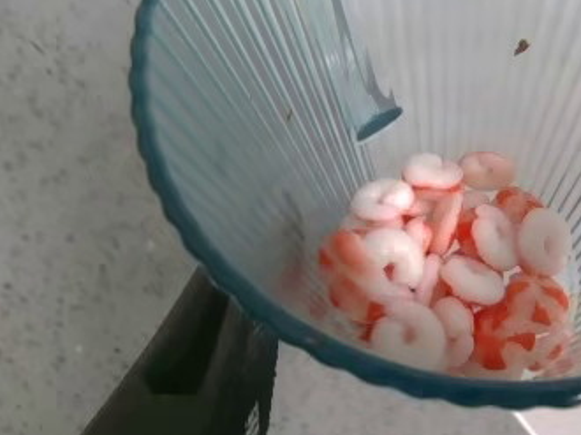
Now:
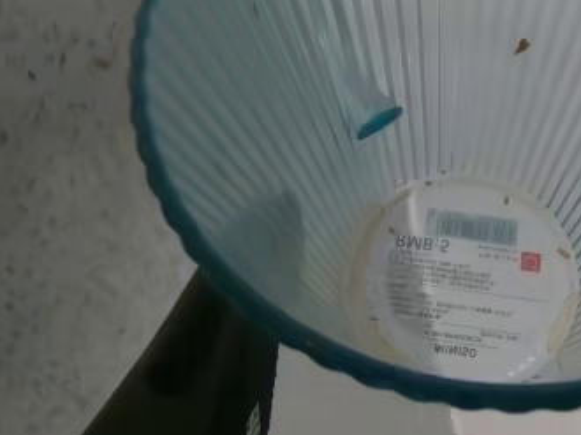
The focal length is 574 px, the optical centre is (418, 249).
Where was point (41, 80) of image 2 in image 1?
out of view
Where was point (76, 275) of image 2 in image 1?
out of view
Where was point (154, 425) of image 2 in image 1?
on the gripper
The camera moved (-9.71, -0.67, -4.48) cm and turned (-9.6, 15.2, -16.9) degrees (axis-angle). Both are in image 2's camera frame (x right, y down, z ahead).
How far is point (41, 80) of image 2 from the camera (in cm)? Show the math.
In image 1: out of view, so can't triangulate
Depth by eye ≈ 18.1 cm
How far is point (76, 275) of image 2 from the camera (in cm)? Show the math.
In image 1: out of view, so can't triangulate
Depth by eye ≈ 20.4 cm
